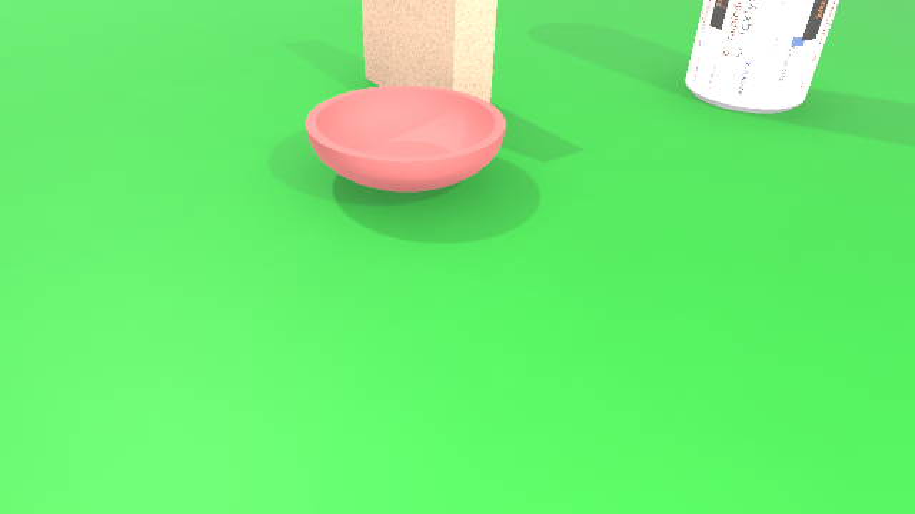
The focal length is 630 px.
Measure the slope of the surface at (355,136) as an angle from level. About 40°.
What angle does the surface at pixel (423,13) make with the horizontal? About 90°.
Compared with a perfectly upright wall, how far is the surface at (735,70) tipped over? About 0°.
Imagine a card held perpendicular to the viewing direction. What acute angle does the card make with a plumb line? About 34°.
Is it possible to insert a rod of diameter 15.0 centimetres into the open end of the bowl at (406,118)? No.
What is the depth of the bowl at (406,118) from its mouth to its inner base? About 2.0 centimetres.
